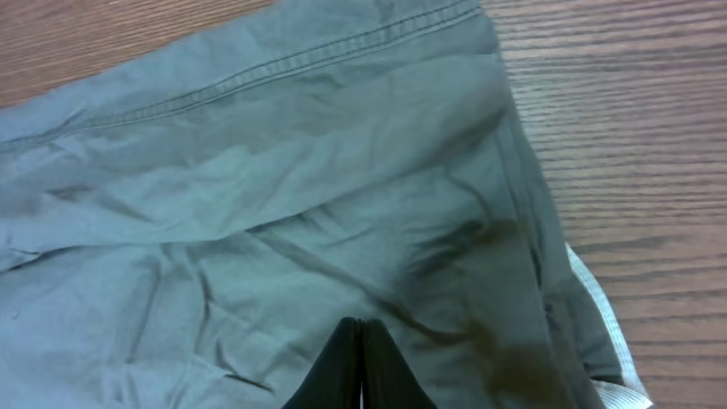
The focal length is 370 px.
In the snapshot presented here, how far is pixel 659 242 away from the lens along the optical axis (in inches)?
6.95

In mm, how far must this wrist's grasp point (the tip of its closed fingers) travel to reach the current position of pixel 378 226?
106

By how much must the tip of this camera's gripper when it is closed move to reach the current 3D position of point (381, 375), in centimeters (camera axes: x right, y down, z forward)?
(0.4, -0.5, -3.1)

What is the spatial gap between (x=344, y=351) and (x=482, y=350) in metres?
0.12

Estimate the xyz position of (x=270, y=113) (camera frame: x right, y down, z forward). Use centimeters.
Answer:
(-5.3, -5.3, 21.9)

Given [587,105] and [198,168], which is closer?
[587,105]

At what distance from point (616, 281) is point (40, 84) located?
40.9 cm

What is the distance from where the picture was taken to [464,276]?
0.18 metres

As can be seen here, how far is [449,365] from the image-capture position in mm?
177

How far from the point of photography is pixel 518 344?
0.17 metres

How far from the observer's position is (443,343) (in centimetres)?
18.0

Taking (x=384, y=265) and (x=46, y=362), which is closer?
(x=384, y=265)

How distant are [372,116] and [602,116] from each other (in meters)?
0.12

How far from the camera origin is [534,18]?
0.615ft

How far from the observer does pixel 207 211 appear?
0.22m

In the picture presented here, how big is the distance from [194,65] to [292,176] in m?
0.10

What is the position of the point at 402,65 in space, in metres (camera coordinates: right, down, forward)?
(0.023, -0.075, 0.202)

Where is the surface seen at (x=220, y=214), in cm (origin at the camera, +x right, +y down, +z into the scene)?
(-8.2, 0.7, 21.6)

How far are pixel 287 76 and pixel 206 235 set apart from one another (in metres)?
0.11

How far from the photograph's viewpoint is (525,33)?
0.619 feet

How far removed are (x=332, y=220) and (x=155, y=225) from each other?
0.363 feet

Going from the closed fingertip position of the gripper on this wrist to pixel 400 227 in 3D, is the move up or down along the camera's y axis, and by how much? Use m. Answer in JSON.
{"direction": "up", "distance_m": 0.021}

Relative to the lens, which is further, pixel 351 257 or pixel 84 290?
pixel 84 290

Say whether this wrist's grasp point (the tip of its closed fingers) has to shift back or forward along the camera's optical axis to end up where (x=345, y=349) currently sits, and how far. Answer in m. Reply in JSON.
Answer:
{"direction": "back", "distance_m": 0.021}

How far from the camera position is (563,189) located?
18.7 centimetres
